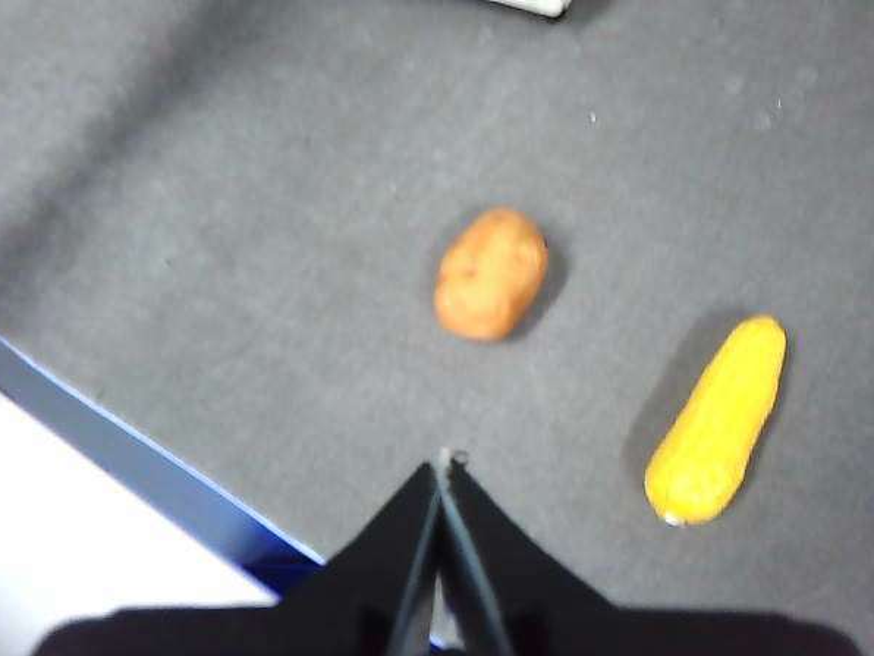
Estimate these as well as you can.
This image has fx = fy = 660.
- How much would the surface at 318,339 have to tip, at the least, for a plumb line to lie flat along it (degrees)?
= 90
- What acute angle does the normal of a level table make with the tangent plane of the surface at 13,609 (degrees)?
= 87
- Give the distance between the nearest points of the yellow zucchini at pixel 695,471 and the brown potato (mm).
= 108
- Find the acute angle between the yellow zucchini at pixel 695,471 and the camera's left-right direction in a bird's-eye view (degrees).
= 54
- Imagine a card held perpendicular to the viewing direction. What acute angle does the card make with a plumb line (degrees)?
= 64
